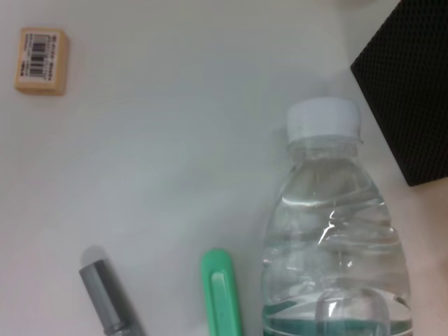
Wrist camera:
Prompt: Work out which of the pen holder at (409, 105) and the eraser at (42, 59) is closer to the camera.
Response: The pen holder

Prompt: Let me know the depth of the bottle at (335, 232).
Response: About 18.5 centimetres

Prompt: Figure out the length of the eraser at (42, 59).
Response: About 3.4 centimetres

